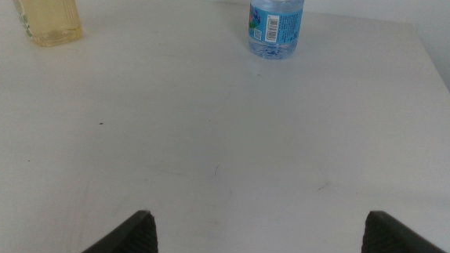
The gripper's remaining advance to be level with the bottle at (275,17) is 36.0 centimeters.
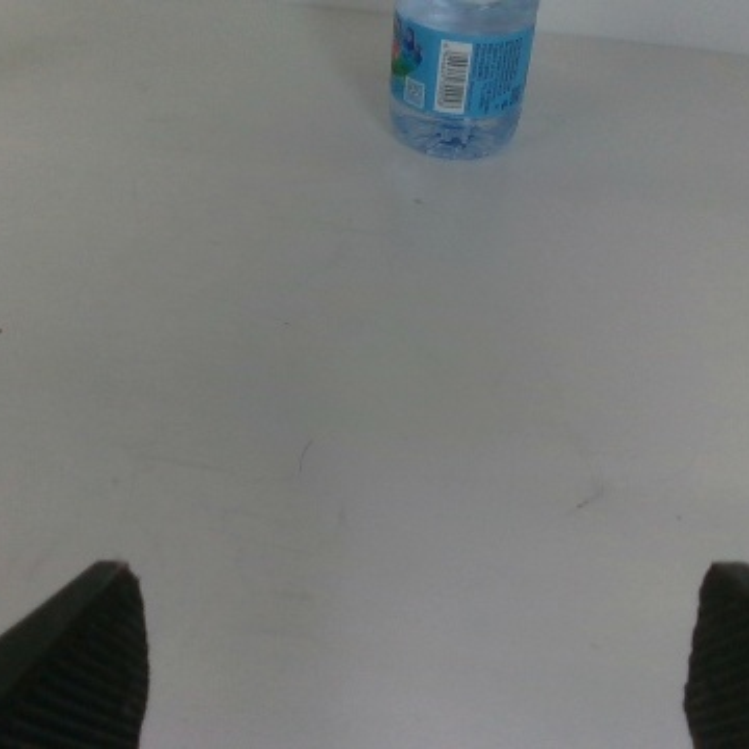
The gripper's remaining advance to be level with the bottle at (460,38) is 35.6 centimeters.
